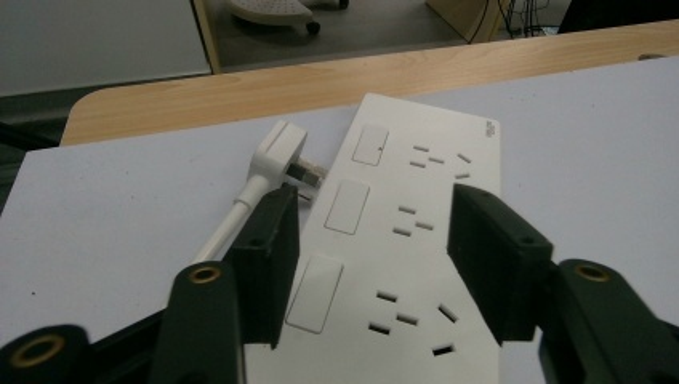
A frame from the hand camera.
<question>What's the distance to the surface at (529, 148) from the camera position, in centimeters?</question>
<answer>The range from the camera to the surface at (529, 148) is 23.1 cm.</answer>
<question>How far back from the lens is the surface at (397, 90), in centimeters?</question>
<answer>The camera is separated from the surface at (397, 90) by 30.4 cm.</answer>
<question>How do the surface at (56, 151) and the surface at (39, 127) compare, which is closer to the camera?</question>
<answer>Comparing the surface at (56, 151) and the surface at (39, 127), the smaller distance from the camera belongs to the surface at (56, 151).</answer>
